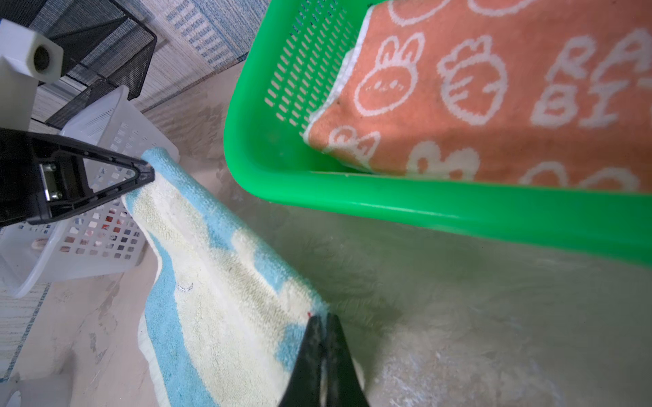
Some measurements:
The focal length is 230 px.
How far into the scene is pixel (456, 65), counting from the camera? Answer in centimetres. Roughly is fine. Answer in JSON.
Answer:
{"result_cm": 15}
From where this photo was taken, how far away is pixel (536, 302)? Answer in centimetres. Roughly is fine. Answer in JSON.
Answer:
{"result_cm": 12}
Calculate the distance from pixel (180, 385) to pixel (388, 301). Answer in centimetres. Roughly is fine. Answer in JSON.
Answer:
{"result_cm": 21}
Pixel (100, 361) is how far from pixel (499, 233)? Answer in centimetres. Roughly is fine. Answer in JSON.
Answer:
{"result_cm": 48}
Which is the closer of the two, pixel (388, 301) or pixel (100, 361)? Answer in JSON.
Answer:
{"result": "pixel (388, 301)"}
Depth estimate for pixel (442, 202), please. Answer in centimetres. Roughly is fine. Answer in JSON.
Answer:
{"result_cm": 7}
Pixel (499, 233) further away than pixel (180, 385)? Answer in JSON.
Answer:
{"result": false}
